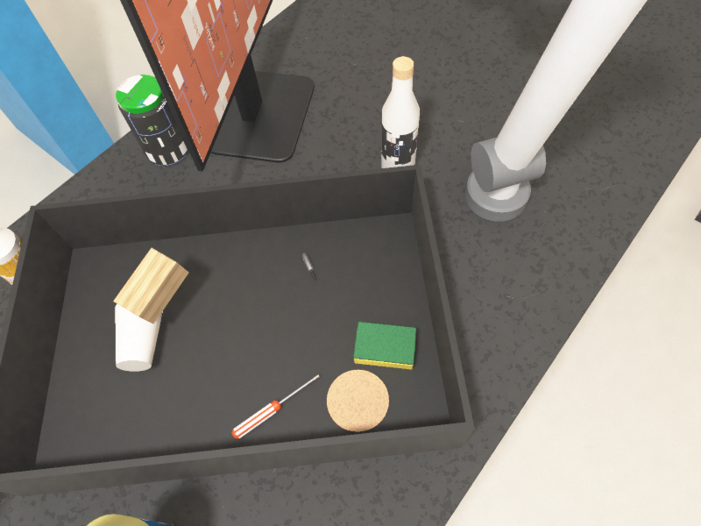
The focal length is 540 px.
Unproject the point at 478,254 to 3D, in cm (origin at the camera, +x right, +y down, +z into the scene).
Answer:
(21.1, -1.4, 89.2)

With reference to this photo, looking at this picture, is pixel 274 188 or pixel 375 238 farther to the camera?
pixel 375 238

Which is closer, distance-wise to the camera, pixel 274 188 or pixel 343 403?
pixel 343 403

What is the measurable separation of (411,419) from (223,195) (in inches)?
17.18

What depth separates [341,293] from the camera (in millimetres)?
866

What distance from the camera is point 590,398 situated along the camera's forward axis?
1617 mm

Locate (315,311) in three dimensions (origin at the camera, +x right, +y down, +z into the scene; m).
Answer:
(-0.056, 0.076, 0.853)

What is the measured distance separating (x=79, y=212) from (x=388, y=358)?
20.69 inches

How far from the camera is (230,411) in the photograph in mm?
783

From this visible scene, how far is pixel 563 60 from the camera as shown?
59.2cm

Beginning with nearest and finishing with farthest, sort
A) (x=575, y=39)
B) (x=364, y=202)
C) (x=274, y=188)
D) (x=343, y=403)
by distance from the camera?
(x=575, y=39), (x=343, y=403), (x=274, y=188), (x=364, y=202)

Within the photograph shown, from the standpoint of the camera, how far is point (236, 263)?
0.901 metres

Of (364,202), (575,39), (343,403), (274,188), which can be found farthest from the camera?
(364,202)

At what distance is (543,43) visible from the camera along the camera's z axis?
112.7cm

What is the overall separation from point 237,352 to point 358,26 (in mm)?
761

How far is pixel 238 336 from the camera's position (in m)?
0.838

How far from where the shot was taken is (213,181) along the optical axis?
990mm

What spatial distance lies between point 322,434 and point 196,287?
315mm

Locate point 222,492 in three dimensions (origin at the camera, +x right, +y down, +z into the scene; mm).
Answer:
(-173, 309, 733)

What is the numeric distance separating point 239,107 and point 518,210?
53.8cm

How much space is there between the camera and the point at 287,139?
3.338 feet

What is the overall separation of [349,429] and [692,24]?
42.87 inches

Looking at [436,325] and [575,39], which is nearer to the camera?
[575,39]
